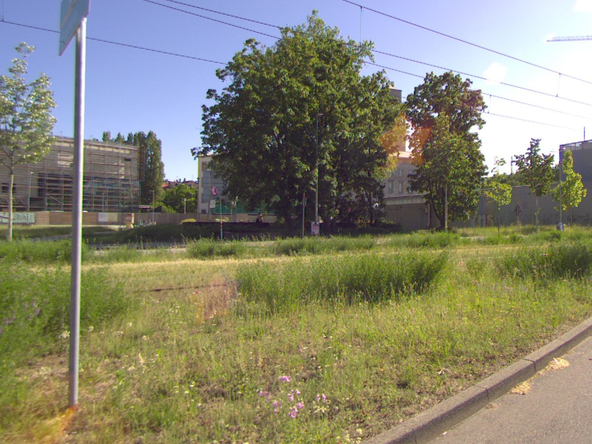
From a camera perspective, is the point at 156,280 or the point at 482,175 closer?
the point at 156,280

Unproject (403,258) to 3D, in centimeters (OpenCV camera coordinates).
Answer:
(182, 59, 756)

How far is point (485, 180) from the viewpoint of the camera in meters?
45.8

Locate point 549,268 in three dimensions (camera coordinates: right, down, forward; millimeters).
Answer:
(5297, 938, 9080)

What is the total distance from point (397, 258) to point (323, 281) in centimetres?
153

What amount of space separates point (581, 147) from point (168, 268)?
74.8m

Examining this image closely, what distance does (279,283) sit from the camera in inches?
270

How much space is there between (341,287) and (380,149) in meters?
36.1

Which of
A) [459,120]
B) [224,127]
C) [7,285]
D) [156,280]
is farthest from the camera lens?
[459,120]

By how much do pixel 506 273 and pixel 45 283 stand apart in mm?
7510

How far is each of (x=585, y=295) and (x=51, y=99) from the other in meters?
15.3

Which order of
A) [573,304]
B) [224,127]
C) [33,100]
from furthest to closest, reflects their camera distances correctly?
[224,127] > [33,100] > [573,304]

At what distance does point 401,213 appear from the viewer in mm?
57143

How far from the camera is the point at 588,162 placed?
65904mm

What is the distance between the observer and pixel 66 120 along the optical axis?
10.7ft

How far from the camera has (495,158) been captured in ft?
146

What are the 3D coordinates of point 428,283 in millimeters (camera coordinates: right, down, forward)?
(2281, 1020, 7671)

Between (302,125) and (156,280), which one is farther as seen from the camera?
(302,125)

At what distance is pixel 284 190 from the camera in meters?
33.6

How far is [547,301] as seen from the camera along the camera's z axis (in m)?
6.63

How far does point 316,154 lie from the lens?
106 ft

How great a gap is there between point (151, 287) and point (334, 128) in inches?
1075

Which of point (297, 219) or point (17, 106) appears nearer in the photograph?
point (17, 106)
